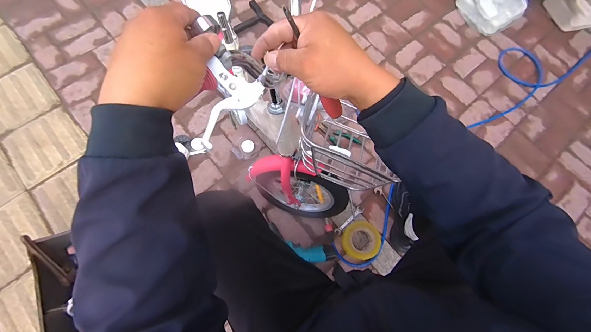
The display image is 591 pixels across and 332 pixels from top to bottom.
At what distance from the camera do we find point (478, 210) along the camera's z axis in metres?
0.296

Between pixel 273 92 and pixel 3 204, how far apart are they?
1121mm

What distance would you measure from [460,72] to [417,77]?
205mm

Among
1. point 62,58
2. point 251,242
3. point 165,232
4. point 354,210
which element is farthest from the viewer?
point 62,58

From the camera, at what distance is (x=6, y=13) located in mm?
1198

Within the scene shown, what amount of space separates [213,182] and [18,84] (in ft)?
3.010

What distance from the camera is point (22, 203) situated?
37.99 inches

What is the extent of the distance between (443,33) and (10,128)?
1.918 meters

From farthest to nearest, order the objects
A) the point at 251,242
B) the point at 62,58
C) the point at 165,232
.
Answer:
the point at 62,58 → the point at 251,242 → the point at 165,232

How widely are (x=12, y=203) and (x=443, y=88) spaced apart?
1.746 meters

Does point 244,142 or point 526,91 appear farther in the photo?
point 526,91

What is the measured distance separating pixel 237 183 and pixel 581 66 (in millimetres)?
1671

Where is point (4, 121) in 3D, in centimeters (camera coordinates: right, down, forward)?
(-114.4, -17.5, 105.5)

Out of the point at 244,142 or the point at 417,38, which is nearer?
the point at 244,142

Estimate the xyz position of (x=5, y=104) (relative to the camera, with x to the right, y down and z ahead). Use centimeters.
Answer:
(-116.8, -24.6, 107.7)

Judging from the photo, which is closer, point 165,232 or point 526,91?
point 165,232

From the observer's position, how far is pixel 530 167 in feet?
3.588

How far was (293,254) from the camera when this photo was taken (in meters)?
0.575

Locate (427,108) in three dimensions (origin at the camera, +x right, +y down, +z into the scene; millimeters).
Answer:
(143, -62, 292)

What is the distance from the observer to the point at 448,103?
118.5 centimetres

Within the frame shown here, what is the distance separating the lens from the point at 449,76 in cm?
120.1

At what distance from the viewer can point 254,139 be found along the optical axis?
1055 millimetres

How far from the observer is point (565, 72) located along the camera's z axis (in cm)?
126.3
